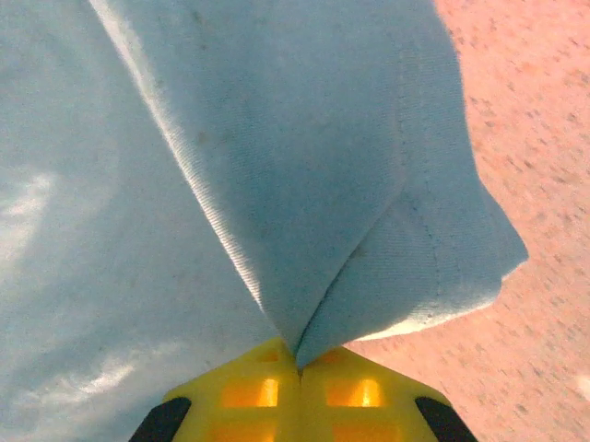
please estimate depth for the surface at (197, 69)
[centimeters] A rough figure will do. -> Depth: 14 cm.
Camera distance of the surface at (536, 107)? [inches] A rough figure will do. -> It's 7 in away.
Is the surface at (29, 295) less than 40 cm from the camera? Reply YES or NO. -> YES.
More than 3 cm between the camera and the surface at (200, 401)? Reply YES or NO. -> YES.
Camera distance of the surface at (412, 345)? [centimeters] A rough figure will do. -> The surface at (412, 345) sits about 20 cm away.
